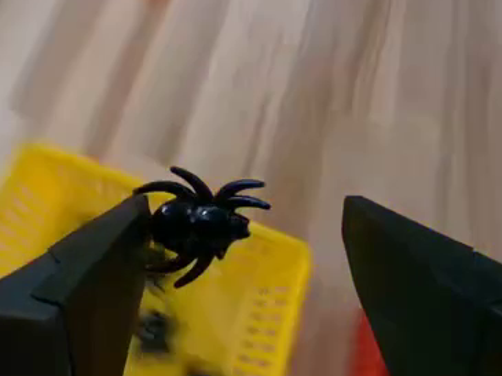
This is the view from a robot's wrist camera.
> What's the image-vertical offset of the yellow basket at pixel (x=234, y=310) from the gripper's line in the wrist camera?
11.6 centimetres down
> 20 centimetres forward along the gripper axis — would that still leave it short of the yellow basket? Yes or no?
no
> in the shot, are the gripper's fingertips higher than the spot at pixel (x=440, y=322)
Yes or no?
yes
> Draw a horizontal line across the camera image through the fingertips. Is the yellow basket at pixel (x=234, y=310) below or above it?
below
